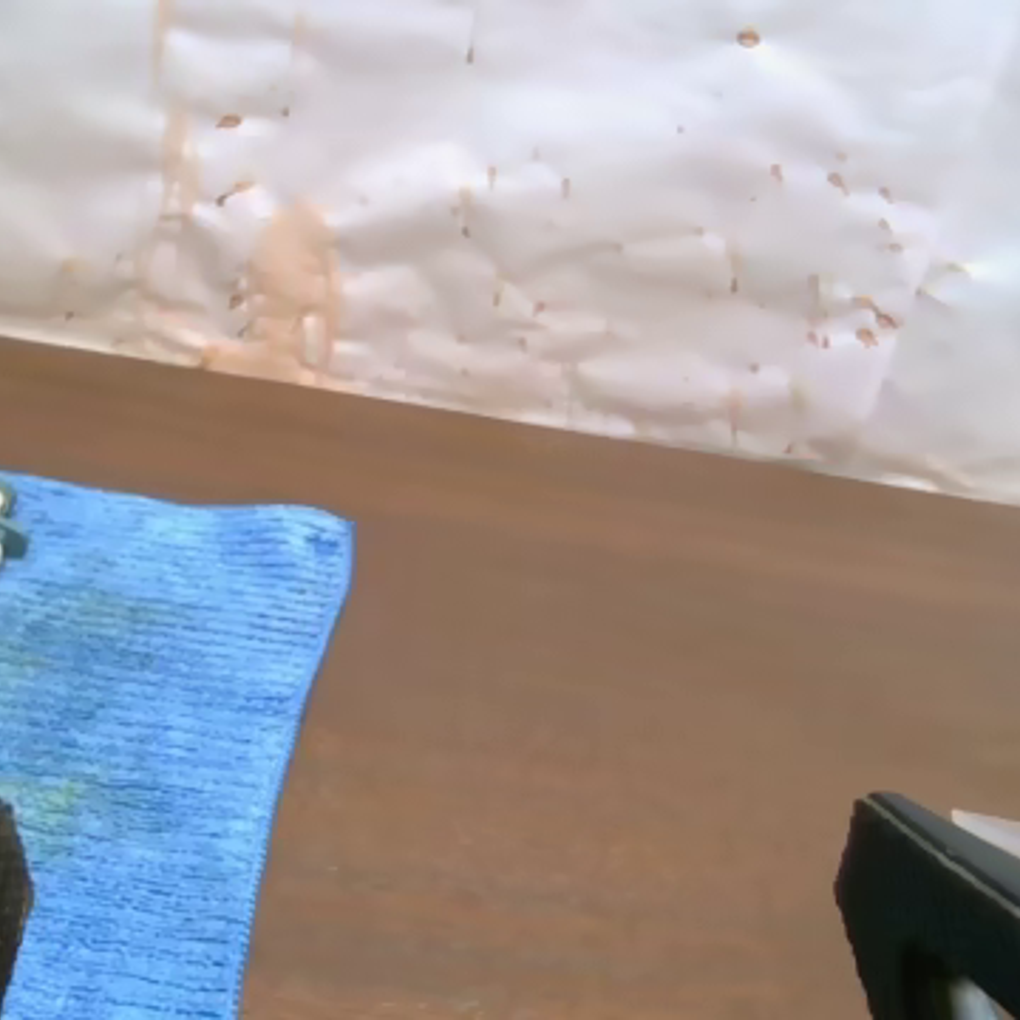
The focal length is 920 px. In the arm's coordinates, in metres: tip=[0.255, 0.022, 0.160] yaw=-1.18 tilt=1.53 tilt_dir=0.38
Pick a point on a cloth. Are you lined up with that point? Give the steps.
Cloth: pixel (117, 706)
Going straight down, the gripper lands: below the picture
Error right in the picture: about -0.095 m
Error up in the picture: about 0.186 m
Picture right, in the arm's axes = (cos(yaw), sin(yaw)) = (cos(-1.18), sin(-1.18)) = (0.381, -0.925)
Picture up, in the arm's axes = (-sin(yaw), cos(yaw)) = (0.925, 0.381)
Move = error right * picture right + error up * picture up = -0.095 * (0.381, -0.925) + 0.186 * (0.925, 0.381) = (0.136, 0.159) m
Target = tip + move = (0.255, 0.022) + (0.136, 0.159) = (0.391, 0.181) m
Distance to move = sqrt(0.136^2 + 0.159^2) = 0.209 m
Lined up (within 0.02 m)? 0.209 >= 0.02, so no
